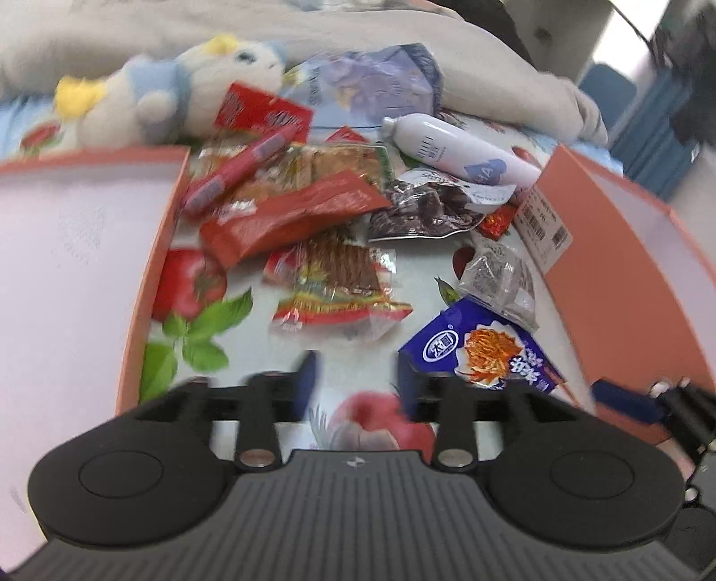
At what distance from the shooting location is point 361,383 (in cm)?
19.9

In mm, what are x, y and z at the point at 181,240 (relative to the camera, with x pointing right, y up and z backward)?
(-134, 30, -228)

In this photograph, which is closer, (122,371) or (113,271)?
(122,371)

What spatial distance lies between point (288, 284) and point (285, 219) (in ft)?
0.151

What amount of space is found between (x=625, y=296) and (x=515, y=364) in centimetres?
11.5

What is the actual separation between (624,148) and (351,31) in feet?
7.878

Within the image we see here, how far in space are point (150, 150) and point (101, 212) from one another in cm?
6.9

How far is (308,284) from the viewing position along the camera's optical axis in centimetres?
22.8

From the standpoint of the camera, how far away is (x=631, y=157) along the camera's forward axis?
1689 mm

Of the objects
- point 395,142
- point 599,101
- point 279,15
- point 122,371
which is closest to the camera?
point 122,371

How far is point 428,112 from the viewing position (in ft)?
1.239

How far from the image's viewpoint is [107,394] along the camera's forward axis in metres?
0.145

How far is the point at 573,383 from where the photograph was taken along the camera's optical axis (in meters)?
0.240

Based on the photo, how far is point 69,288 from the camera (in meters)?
0.172

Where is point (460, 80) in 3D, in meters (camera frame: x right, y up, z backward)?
(0.186, 0.361, -0.506)

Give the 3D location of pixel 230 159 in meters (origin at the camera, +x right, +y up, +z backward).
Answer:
(-0.107, 0.102, -0.257)

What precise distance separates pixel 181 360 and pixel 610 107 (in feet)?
6.797

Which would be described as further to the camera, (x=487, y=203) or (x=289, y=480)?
(x=487, y=203)

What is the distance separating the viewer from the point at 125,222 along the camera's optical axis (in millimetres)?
220

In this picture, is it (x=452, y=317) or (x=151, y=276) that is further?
(x=452, y=317)

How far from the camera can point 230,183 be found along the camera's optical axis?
0.248 m

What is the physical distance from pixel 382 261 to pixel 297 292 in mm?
81

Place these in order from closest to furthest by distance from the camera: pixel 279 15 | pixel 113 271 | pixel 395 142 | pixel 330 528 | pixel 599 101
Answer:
pixel 330 528 → pixel 113 271 → pixel 395 142 → pixel 279 15 → pixel 599 101
